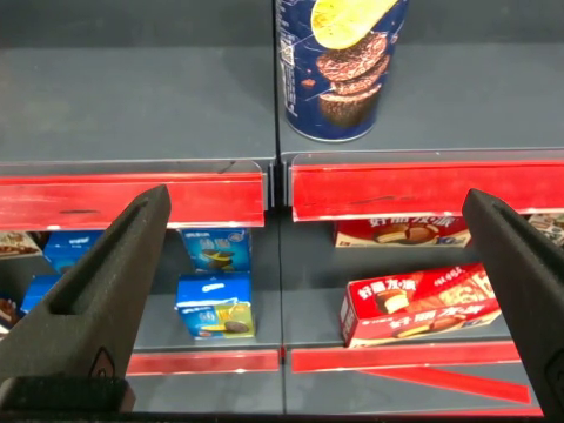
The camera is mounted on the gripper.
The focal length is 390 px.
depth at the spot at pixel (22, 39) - 33.9 centimeters
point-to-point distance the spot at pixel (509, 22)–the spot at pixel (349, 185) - 23.5 centimeters
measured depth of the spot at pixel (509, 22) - 34.2 centimeters
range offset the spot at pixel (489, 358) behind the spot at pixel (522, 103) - 26.5 centimeters
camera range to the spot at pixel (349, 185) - 26.5 centimeters
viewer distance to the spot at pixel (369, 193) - 26.6 centimeters
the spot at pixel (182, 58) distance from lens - 31.6 centimeters
